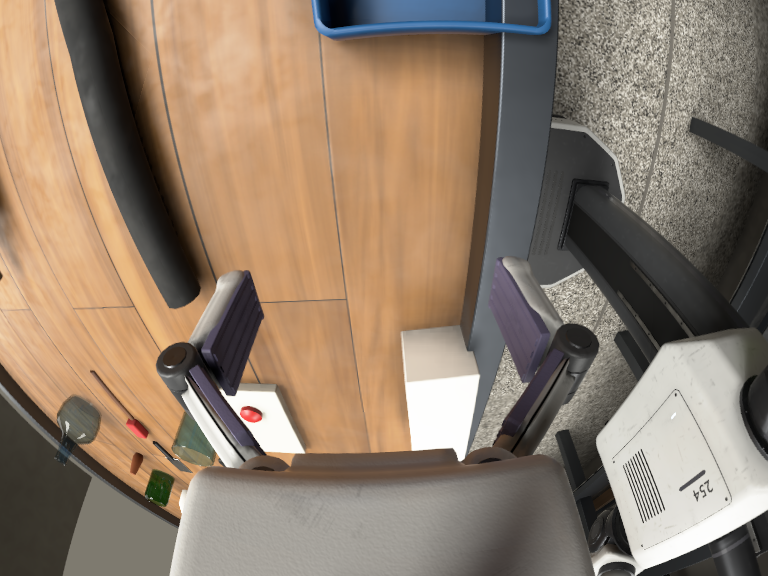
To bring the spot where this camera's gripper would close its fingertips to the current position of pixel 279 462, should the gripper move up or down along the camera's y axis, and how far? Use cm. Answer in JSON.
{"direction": "down", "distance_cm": 3.8}

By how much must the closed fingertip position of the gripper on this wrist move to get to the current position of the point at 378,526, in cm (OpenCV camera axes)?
(0.3, 3.7, -9.2)

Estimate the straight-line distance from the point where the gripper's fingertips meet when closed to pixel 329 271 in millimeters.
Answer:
181

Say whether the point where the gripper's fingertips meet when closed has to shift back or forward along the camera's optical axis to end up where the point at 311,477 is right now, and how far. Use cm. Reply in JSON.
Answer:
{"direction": "back", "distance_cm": 8.4}

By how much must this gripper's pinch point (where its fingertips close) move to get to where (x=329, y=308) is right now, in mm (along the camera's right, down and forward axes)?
(-50, 21, 202)

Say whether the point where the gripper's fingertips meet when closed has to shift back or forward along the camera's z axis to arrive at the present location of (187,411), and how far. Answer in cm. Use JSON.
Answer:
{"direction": "back", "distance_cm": 4.1}

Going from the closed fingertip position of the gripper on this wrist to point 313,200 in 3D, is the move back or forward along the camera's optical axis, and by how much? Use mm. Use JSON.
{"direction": "forward", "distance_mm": 132}

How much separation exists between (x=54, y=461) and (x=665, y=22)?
7.436m

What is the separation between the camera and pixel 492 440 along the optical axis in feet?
7.426

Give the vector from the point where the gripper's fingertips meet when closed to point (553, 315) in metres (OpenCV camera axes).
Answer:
(0.058, 0.009, -0.036)

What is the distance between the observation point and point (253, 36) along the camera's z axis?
185 mm

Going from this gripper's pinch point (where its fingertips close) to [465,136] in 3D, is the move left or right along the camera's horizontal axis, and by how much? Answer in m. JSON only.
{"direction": "right", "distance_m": 0.066}

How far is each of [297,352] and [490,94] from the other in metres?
0.321

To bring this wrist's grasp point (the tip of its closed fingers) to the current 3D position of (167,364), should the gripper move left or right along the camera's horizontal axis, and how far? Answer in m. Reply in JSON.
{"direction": "left", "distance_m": 0.061}

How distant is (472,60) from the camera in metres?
0.202

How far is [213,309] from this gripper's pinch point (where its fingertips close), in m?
0.062

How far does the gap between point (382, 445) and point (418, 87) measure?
19.90 inches

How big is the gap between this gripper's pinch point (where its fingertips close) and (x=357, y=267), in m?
0.175

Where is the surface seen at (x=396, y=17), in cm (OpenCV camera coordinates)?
(0.8, -18.1, 18.0)

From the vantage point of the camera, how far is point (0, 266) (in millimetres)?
282
